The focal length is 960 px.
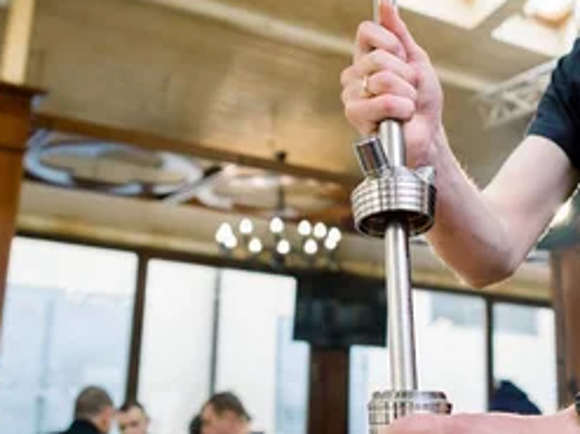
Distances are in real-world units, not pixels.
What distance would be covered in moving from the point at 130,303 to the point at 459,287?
448 centimetres

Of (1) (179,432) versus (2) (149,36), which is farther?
(1) (179,432)

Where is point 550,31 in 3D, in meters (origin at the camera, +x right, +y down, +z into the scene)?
(2.22, -1.58, 7.92)

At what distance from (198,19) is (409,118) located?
6456 millimetres

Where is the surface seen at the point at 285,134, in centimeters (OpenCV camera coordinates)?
(-3, -74, 867)

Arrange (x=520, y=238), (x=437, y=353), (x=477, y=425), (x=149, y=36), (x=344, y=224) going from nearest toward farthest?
(x=477, y=425) < (x=520, y=238) < (x=149, y=36) < (x=344, y=224) < (x=437, y=353)

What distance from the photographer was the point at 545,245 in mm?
7374

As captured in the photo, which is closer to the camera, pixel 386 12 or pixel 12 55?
pixel 386 12

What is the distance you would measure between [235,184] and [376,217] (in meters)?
7.24

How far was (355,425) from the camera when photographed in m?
11.2

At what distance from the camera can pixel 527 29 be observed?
25.5 feet

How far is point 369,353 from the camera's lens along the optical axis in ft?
36.8

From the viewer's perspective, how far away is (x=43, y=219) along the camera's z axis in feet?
30.7

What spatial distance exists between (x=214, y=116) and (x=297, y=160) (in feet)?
3.63

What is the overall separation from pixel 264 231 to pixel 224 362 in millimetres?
1520

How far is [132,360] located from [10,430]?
1.26m

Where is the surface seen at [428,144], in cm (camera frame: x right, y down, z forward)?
(13, -7, 86)

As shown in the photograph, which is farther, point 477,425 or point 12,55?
point 12,55

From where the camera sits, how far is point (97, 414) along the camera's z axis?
545cm

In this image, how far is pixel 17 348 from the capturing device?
9377 mm

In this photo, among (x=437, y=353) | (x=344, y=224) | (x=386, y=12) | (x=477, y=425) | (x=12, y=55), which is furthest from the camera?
(x=437, y=353)

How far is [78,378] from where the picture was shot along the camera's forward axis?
31.5ft

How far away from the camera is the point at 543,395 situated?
13.6 meters
